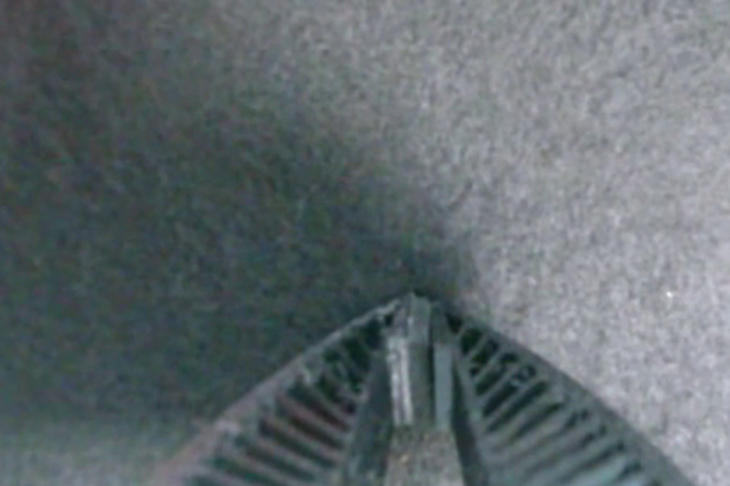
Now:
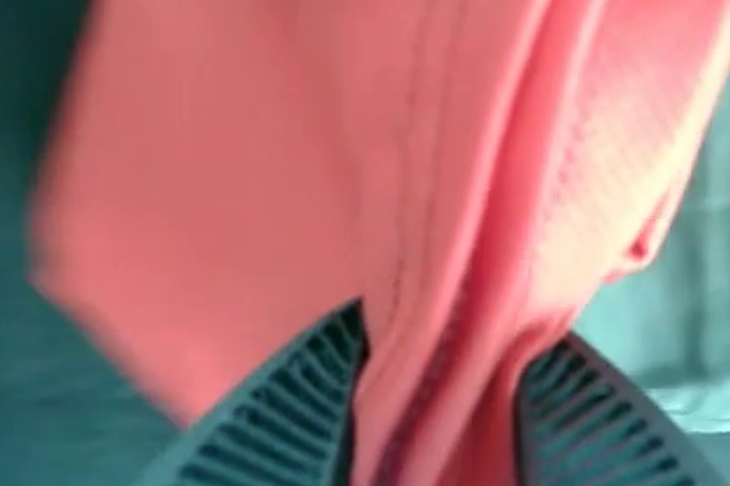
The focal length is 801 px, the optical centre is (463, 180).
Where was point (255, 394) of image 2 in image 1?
on the gripper
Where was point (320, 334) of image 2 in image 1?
on the gripper
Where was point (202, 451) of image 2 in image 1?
on the gripper
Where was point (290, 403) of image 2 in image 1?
on the gripper
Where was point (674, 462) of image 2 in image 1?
on the gripper
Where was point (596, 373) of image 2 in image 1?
on the gripper
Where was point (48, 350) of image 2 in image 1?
out of view
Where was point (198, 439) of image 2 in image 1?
on the gripper
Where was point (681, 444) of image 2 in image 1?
on the gripper
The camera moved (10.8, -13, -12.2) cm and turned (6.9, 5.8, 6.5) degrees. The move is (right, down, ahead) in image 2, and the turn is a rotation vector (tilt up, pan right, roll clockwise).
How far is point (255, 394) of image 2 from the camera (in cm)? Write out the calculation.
Match in image 1: it moves with the camera, so can't triangulate
Depth ~ 10.1 cm
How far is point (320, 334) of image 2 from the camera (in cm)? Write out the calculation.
Match in image 1: it moves with the camera, so can't triangulate
Depth ~ 11.3 cm
